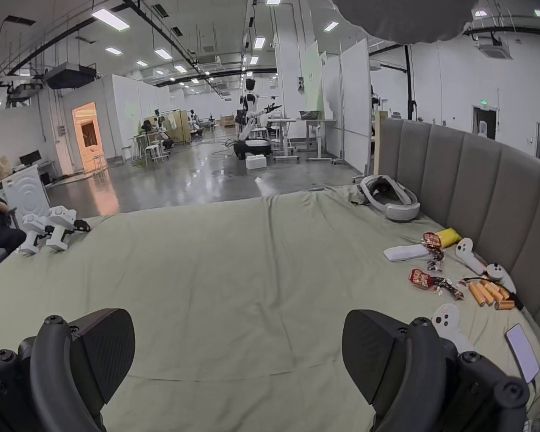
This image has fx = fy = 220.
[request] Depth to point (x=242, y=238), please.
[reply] Around 0.67 meters.
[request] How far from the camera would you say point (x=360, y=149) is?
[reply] Roughly 2.68 meters from the viewpoint.
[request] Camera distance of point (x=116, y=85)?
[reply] Close to 4.76 meters.
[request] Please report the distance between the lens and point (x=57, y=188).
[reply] Approximately 3.87 meters.
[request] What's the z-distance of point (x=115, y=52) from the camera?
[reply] 4.28 meters.
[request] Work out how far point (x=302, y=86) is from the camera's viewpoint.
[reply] That's 5.08 meters.
